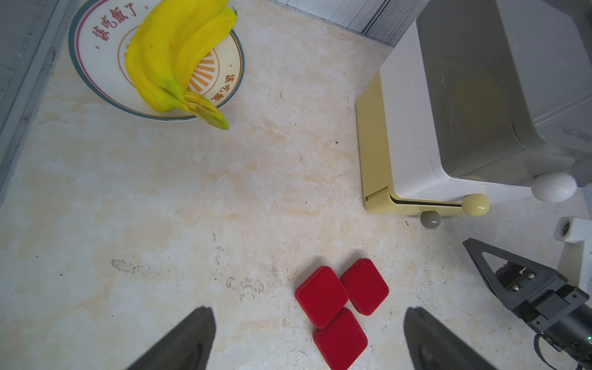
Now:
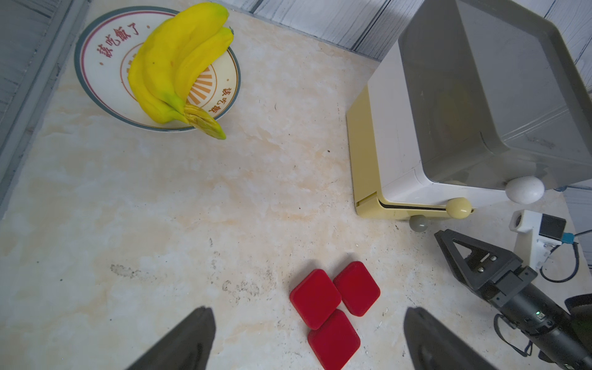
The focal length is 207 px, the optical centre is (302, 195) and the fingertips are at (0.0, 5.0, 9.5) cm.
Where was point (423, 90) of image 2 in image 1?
[444, 76]
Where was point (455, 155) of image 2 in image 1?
[479, 148]
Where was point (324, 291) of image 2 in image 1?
[331, 289]
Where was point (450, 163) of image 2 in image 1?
[472, 158]
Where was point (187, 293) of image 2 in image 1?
[190, 290]
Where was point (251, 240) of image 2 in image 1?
[255, 235]
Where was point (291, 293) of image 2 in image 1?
[297, 291]
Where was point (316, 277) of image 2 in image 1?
[322, 274]
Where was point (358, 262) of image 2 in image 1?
[366, 259]
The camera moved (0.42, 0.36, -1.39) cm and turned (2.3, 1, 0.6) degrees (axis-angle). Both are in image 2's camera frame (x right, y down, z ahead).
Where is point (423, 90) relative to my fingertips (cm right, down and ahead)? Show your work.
Match in image 1: (444, 76)
Lens distortion: small
Corrected for the turn = (444, 76) rotated by (-2.3, -1, -0.6) degrees = (435, 87)
Parallax in x = 435 − 423 = 12 px
Pixels from centre = 435 − 302 = 133 px
Depth = (focal length × move right − pixels from centre × move ahead) / parallax = (207 × 0.42 − 133 × (-1.39)) / 12 = (86.94 − (-184.87)) / 12 = 271.81 / 12 = 22.7 cm
Right of the camera ≈ 13.2 cm
Down from the camera ≈ -10.8 cm
Offset = (right, down, depth) − fingertips = (13.2, -10.8, 22.7) − (0.0, 5.0, 9.5) = (13.2, -15.8, 13.2) cm
Between the fingers? no
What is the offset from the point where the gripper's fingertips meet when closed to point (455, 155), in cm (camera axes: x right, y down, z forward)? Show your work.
Match in image 1: (479, 148)
Lens distortion: small
Corrected for the turn = (479, 148) rotated by (-2.3, -1, -0.6) degrees = (471, 155)
Parallax in x = 471 − 455 = 16 px
Pixels from centre = 471 − 302 = 169 px
Depth = (focal length × move right − pixels from centre × move ahead) / parallax = (207 × 0.42 − 169 × (-1.39)) / 16 = (86.94 − (-234.91)) / 16 = 321.85 / 16 = 20.1 cm
Right of the camera ≈ 14.8 cm
Down from the camera ≈ -3.7 cm
Offset = (right, down, depth) − fingertips = (14.8, -3.7, 20.1) − (0.0, 5.0, 9.5) = (14.8, -8.7, 10.6) cm
Between the fingers? no
